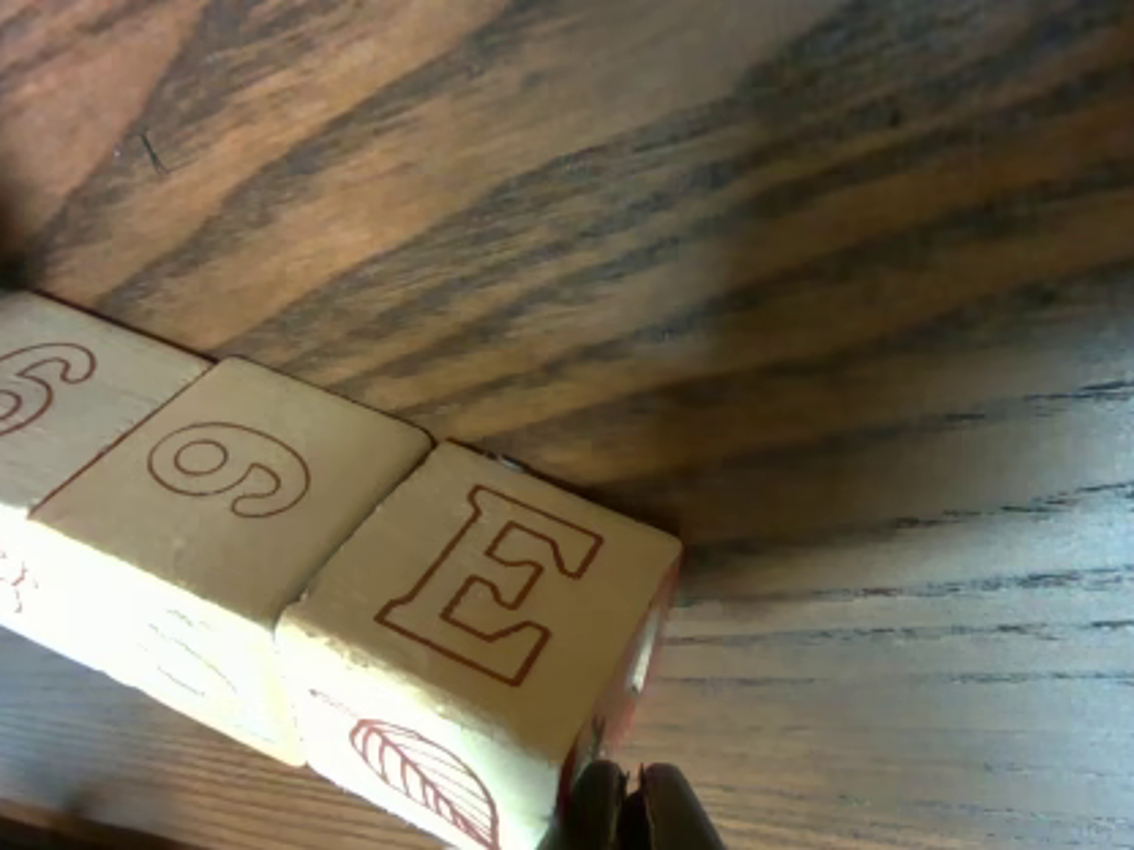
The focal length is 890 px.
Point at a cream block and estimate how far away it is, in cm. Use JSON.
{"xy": [467, 630], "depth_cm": 8.5}
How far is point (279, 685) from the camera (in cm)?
9.0
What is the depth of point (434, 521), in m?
0.094
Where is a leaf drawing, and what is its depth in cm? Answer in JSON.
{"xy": [402, 753], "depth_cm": 8.8}
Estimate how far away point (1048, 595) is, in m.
0.086
